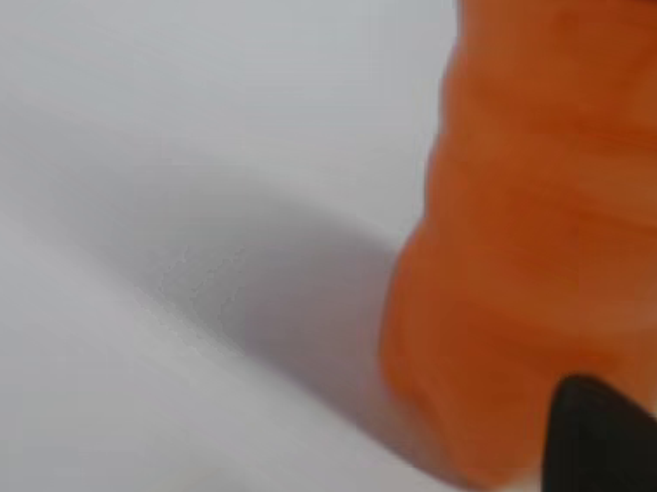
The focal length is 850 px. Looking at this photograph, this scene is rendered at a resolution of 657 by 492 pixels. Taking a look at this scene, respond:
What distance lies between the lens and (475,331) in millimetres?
180

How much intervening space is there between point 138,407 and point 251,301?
1.70 inches

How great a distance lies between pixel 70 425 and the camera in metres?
0.19

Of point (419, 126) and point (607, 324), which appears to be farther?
point (419, 126)

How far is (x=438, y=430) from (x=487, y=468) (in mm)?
13

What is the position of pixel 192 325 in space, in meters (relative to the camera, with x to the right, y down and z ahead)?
(-0.035, 0.020, 0.217)

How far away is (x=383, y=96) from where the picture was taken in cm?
30.4

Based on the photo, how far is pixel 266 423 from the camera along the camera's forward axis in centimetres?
19.8

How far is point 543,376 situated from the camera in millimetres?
178

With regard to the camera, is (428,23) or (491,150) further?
(428,23)

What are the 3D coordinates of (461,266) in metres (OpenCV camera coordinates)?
(0.027, 0.004, 0.177)

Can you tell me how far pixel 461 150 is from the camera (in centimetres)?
16.7

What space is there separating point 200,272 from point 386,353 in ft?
0.18

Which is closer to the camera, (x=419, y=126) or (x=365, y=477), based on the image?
(x=365, y=477)

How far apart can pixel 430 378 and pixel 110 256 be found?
0.09m

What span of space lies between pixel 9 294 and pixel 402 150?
0.13 metres

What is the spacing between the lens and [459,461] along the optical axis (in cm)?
19.2

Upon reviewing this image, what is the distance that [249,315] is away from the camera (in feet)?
0.73

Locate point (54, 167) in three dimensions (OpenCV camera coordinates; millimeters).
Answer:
(-85, -24, 257)

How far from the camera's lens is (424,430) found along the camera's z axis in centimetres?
20.0

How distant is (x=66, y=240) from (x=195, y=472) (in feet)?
0.27
